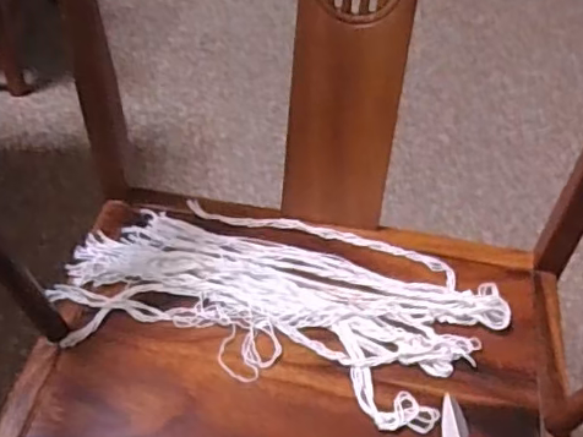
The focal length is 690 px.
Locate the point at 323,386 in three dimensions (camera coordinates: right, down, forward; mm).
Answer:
(31, 162, 666)

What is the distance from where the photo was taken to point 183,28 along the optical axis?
1873 millimetres

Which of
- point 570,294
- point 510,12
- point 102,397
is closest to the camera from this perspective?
point 102,397

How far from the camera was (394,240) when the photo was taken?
782mm

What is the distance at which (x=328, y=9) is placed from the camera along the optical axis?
66.3 centimetres

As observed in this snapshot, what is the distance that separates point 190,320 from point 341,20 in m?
0.34

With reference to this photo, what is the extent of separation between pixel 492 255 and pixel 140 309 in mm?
390

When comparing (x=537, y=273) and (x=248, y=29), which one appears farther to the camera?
(x=248, y=29)

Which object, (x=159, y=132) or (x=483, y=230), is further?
(x=159, y=132)

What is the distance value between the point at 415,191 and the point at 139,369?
93.0cm

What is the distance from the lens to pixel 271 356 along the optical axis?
682 mm

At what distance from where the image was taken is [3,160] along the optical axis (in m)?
1.55

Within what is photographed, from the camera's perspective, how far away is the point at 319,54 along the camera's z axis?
2.275 feet

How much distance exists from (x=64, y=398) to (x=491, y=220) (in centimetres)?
100.3

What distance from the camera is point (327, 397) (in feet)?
2.16

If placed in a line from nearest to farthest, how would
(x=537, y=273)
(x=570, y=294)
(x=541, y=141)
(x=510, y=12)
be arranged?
(x=537, y=273) → (x=570, y=294) → (x=541, y=141) → (x=510, y=12)

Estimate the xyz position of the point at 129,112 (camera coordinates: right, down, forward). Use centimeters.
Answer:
(-37.5, -24.7, 161.5)

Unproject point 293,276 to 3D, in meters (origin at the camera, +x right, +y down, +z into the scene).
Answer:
(0.002, 0.062, 0.741)

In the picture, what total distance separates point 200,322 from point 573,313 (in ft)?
2.71

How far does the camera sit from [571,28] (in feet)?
6.20

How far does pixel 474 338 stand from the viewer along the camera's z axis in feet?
2.28

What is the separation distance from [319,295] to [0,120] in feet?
3.84

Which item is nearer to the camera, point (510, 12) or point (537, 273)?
point (537, 273)
